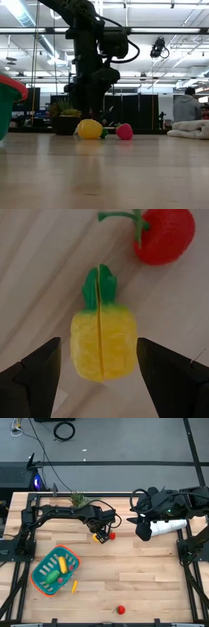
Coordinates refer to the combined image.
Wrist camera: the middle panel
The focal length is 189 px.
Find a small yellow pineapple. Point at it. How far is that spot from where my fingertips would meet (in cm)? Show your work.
Where the fingertips would meet: at (100, 348), depth ≈ 11.0 cm
Small yellow pineapple: at (103, 339), depth ≈ 11.7 cm
Forward = object depth − fingertip depth = 11.7 − 11.0 = 0.7 cm
Right of the fingertips ≈ 0.3 cm
Down from the fingertips ≈ -0.4 cm
Straight-line distance = √(forward² + right² + down²) = √(0.7² + 0.3² + (-0.4)²) = 0.9 cm
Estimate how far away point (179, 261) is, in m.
0.148
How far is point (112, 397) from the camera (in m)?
0.176
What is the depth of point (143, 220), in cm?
11.8
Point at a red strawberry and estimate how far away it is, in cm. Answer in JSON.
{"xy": [164, 235], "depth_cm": 11.5}
